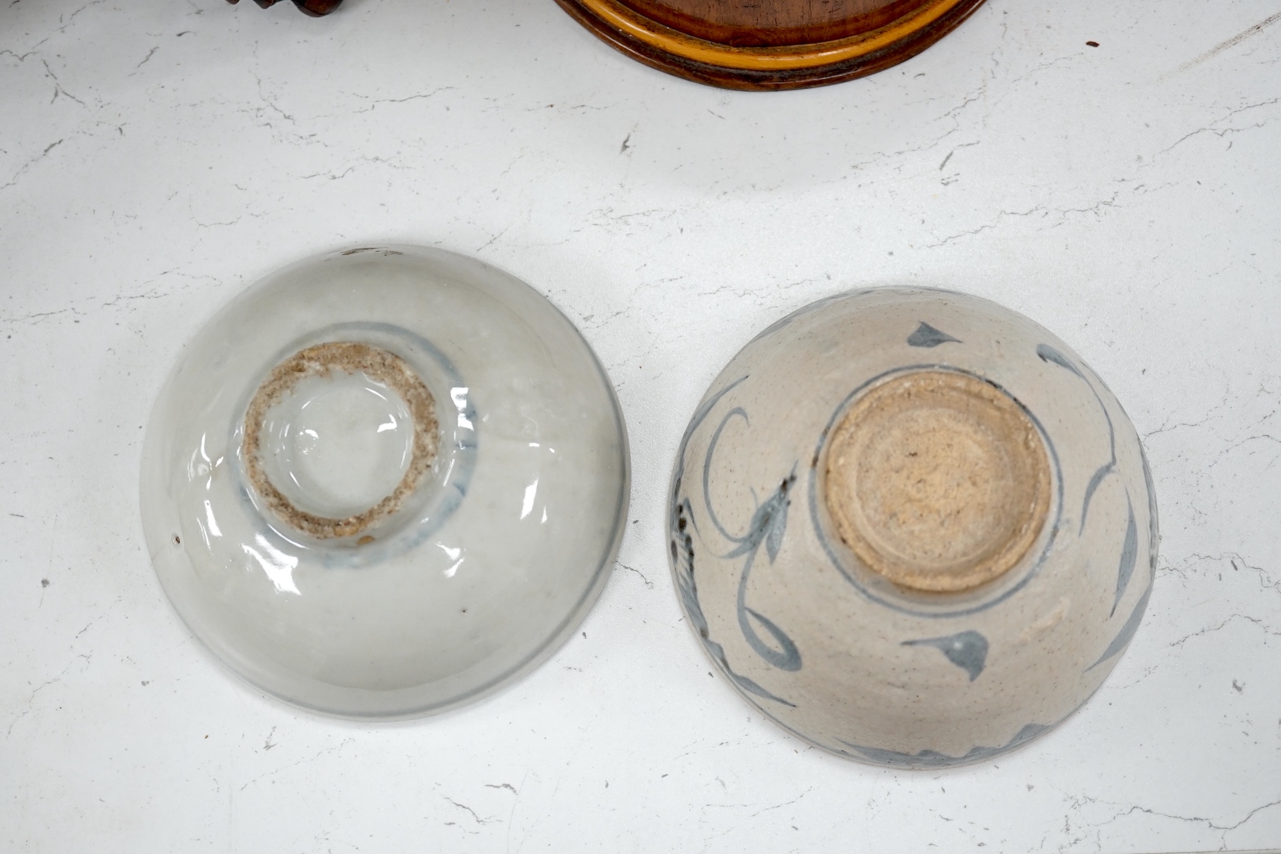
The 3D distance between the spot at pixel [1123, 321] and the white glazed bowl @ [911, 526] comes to 20 cm.
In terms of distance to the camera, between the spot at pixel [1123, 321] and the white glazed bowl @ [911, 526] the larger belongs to the spot at pixel [1123, 321].
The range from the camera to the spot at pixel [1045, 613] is 41 cm.
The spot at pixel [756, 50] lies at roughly 52 cm from the camera.
